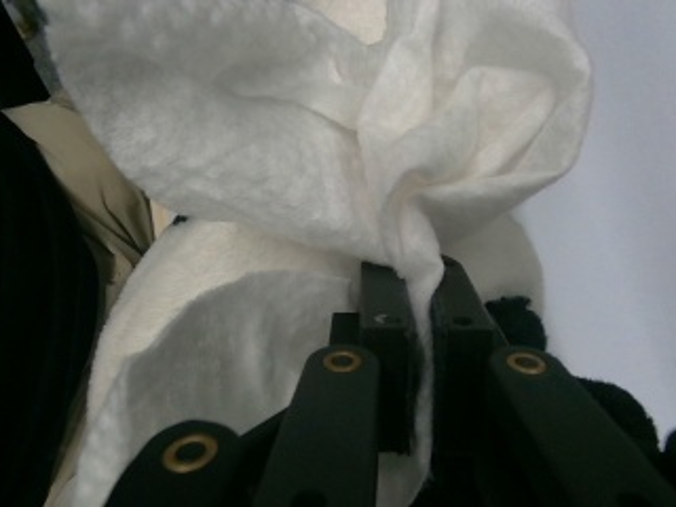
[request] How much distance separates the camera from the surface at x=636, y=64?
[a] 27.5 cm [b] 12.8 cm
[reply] [a]
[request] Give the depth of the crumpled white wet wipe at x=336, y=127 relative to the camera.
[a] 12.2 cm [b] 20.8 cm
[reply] [a]
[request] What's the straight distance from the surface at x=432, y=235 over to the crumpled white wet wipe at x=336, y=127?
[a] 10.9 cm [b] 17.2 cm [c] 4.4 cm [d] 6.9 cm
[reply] [c]
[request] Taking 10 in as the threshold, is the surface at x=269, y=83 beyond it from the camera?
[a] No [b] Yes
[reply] [a]
